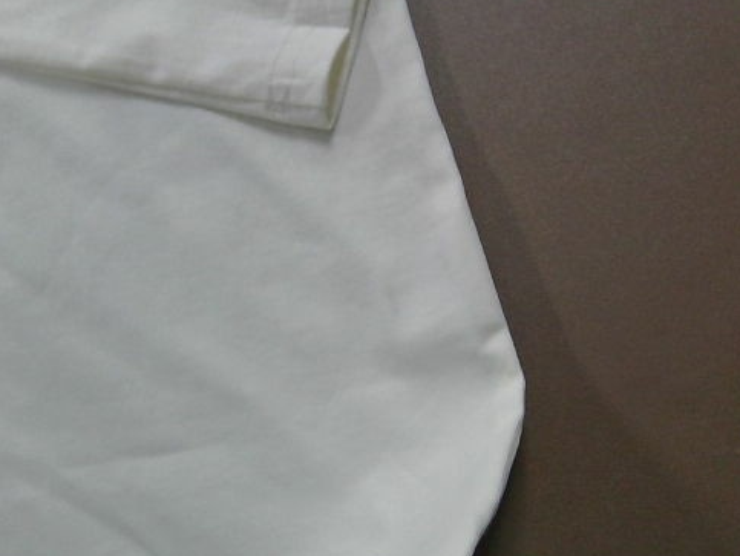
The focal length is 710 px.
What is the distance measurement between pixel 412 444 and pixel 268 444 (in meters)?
0.044

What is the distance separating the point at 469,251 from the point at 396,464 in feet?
0.217

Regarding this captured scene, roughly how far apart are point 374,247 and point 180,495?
0.098 meters

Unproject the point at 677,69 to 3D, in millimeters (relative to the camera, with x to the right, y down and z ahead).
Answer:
(88, -59, 202)

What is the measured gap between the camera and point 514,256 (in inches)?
8.18

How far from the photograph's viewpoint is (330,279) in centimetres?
21.5

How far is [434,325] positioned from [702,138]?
0.092 meters

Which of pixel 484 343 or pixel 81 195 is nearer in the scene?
pixel 484 343

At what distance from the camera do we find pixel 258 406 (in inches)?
8.53

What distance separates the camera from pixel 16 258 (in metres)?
0.230

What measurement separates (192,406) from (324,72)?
0.111 meters

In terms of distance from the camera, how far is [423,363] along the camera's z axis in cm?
20.8

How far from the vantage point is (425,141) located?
0.692 feet

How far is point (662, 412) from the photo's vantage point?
0.199 m

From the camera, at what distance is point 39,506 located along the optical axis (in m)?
0.225

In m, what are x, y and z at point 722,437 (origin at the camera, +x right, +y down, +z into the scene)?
(0.098, 0.044, 0.196)

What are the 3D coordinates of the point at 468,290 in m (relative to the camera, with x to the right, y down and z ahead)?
(0.029, 0.004, 0.207)

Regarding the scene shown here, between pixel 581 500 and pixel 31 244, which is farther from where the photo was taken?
pixel 31 244

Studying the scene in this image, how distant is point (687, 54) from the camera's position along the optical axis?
20.2 centimetres

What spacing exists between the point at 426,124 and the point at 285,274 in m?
0.062
